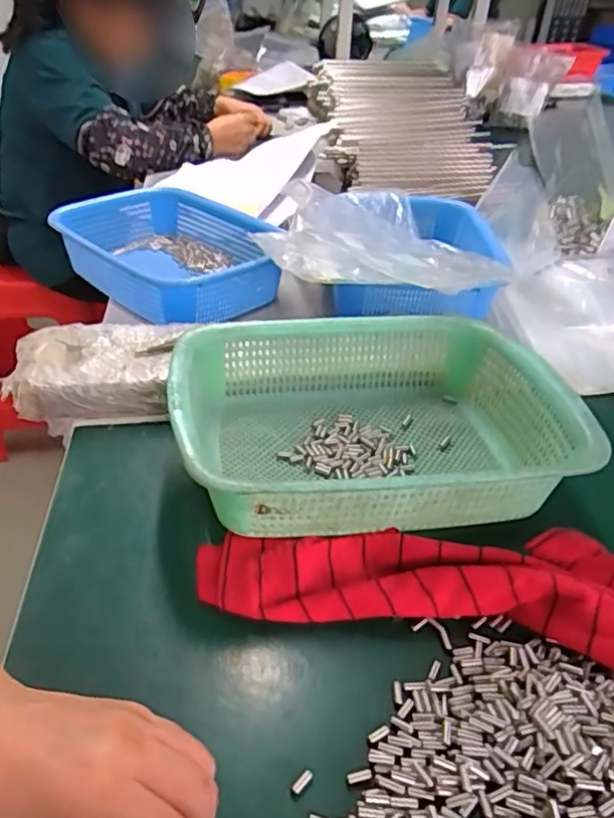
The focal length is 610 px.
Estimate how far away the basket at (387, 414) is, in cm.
48.8
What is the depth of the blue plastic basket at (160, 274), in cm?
75.3
